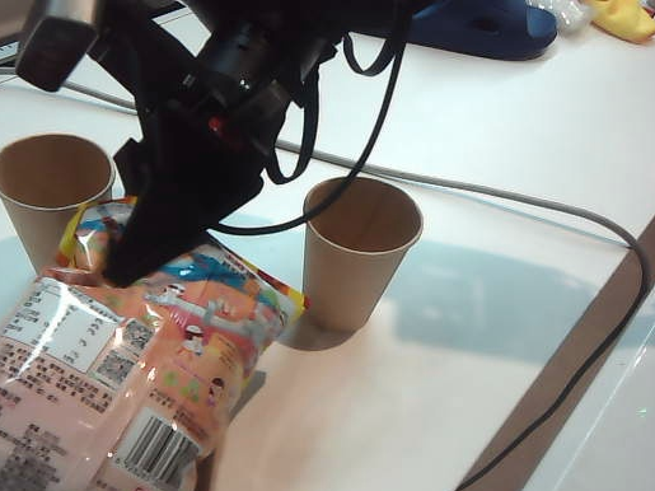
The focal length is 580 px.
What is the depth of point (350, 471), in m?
0.353
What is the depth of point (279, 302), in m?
0.292
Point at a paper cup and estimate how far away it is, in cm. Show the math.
Location: (388, 219)
Edge pixels: (309, 317), (391, 186)
Span in the image = √((391 - 309)² + (317 - 186)²) = 155 px
Physical span ≈ 10.6 cm
Depth = focal length · physical span / span in the image = 580 · 10.6 / 155 = 39.7 cm
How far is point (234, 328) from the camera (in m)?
0.269
